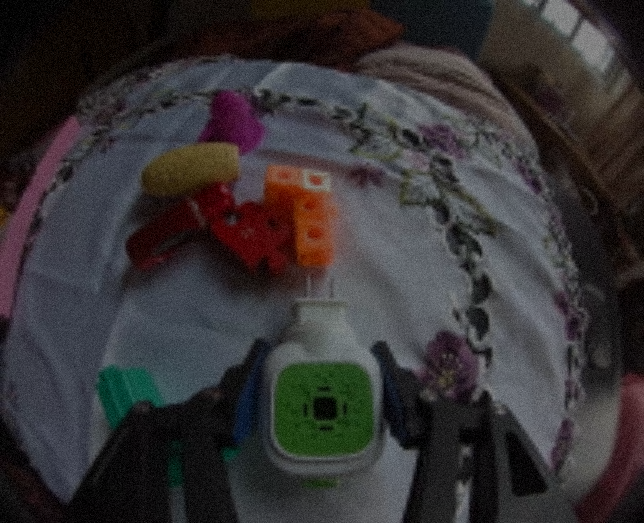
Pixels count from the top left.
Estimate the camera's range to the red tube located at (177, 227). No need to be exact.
12cm
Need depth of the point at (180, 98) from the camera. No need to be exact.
19cm
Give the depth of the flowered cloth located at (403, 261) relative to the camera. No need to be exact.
15cm
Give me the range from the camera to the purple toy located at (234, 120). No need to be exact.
15cm
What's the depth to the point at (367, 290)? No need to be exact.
14cm
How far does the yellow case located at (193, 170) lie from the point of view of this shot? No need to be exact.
13cm
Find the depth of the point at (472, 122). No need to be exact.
24cm
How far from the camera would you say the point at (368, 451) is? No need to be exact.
7cm
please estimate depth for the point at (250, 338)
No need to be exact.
12cm
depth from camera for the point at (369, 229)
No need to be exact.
16cm
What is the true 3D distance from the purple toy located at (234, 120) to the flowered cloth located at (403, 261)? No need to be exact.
16cm
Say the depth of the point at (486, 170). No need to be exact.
20cm
